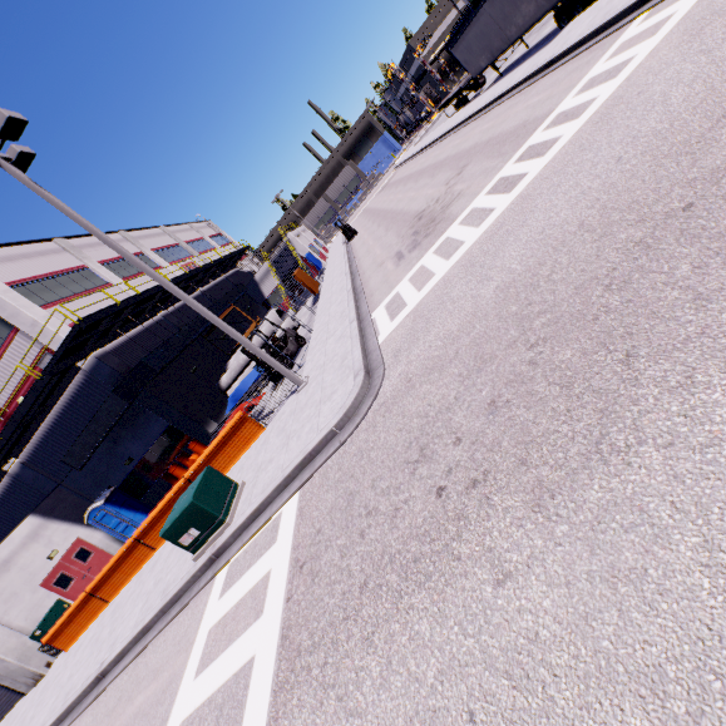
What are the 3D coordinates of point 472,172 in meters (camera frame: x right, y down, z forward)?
(3.97, -6.93, 14.37)

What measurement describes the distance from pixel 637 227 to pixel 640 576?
4060 millimetres

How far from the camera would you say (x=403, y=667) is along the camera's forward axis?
141 inches

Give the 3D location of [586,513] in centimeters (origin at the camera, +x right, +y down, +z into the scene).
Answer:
(173, 116, 312)

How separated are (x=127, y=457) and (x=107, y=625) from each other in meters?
10.9

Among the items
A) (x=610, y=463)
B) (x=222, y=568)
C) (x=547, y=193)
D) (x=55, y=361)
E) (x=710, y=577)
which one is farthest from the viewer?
(x=55, y=361)

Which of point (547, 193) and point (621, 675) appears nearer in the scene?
point (621, 675)

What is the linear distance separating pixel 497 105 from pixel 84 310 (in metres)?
24.5

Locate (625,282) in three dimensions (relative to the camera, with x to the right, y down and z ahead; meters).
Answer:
(2.90, -0.89, 4.38)

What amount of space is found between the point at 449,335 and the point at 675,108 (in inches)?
186

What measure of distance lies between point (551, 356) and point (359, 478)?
3478 mm

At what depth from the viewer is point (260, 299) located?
43689 millimetres

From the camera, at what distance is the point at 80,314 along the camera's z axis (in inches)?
871

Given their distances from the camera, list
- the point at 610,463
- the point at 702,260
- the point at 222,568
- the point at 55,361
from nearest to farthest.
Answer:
the point at 610,463 → the point at 702,260 → the point at 222,568 → the point at 55,361

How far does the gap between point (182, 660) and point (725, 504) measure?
8743mm

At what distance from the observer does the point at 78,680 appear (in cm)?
1172

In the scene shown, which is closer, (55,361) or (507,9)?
(55,361)

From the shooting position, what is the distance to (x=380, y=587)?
4.47 metres

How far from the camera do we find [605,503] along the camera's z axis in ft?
10.0

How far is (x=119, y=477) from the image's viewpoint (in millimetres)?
23015

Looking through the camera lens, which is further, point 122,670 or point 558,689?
point 122,670

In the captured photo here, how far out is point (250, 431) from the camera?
1319cm

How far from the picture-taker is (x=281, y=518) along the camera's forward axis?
8.00 metres
